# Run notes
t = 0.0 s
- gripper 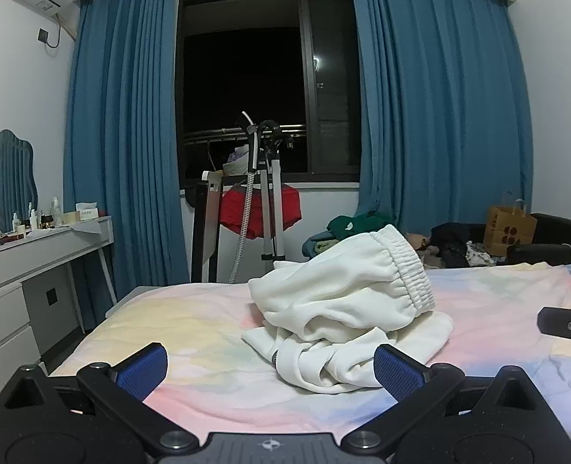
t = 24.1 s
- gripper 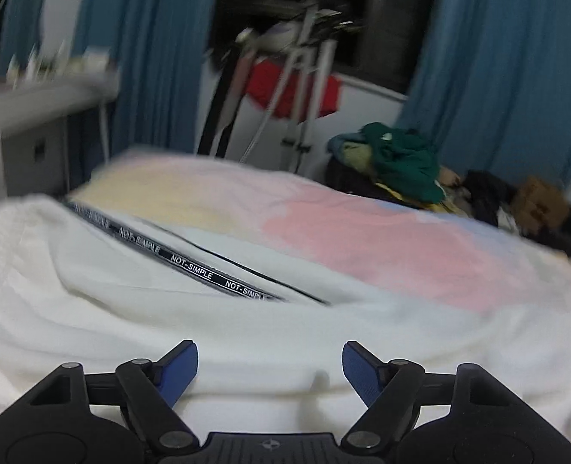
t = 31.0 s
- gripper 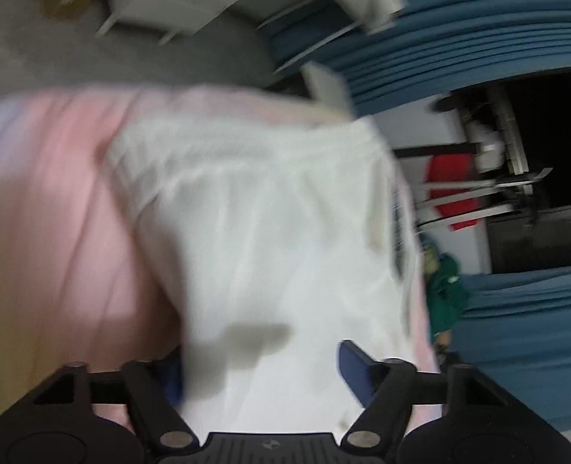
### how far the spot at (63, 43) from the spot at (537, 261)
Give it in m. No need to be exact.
2.7

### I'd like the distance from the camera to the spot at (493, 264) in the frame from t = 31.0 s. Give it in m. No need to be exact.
1.8

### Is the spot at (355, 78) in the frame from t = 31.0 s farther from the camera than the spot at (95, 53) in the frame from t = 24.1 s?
Yes

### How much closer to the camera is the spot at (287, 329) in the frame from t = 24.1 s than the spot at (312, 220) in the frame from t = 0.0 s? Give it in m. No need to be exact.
1.8

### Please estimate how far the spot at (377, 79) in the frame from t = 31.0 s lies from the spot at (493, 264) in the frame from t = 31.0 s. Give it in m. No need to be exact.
1.4

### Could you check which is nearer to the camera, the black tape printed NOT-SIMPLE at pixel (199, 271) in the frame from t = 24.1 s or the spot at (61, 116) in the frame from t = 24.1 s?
black tape printed NOT-SIMPLE at pixel (199, 271) in the frame from t = 24.1 s

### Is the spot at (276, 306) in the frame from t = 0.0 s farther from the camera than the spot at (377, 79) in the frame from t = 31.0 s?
No

